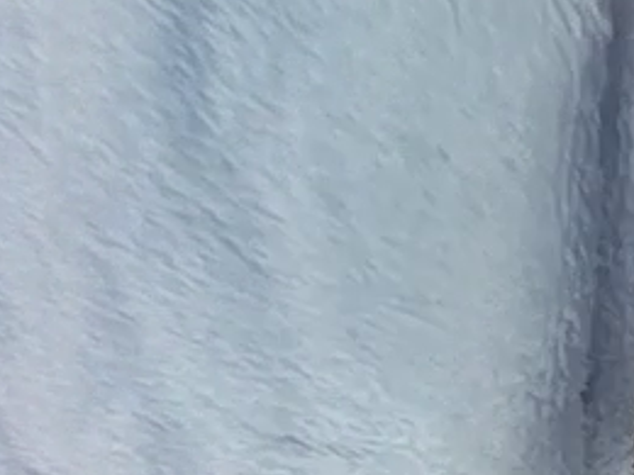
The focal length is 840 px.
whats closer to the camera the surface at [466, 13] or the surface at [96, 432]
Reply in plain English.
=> I'd say the surface at [466, 13].
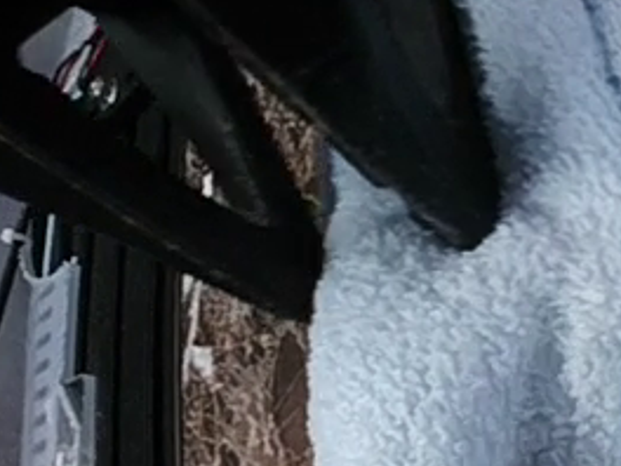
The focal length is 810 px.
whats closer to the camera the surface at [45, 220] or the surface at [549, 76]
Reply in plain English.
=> I'd say the surface at [549, 76].
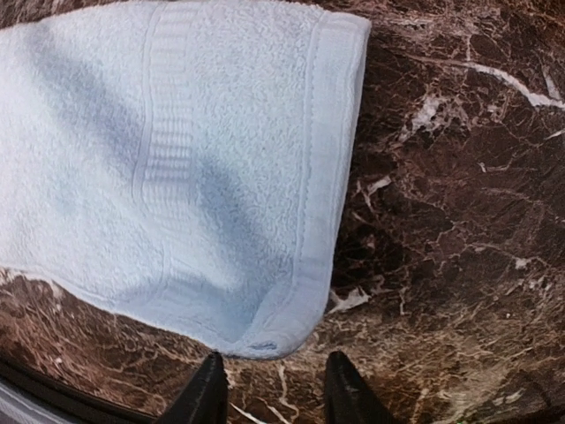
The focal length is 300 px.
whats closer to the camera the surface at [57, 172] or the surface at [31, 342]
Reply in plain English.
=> I'd say the surface at [57, 172].
